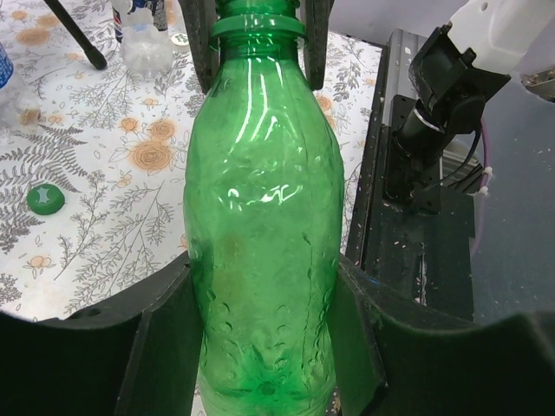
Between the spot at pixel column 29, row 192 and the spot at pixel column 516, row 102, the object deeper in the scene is the spot at pixel column 516, row 102.
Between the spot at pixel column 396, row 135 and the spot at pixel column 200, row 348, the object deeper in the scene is the spot at pixel column 396, row 135.
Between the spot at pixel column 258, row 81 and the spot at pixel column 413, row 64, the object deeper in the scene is the spot at pixel column 413, row 64.
